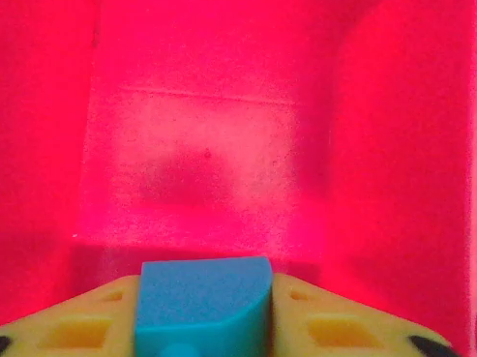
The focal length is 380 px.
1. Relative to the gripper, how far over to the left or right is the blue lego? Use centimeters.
0.1 centimetres left, roughly.
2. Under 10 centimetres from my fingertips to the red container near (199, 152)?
Yes
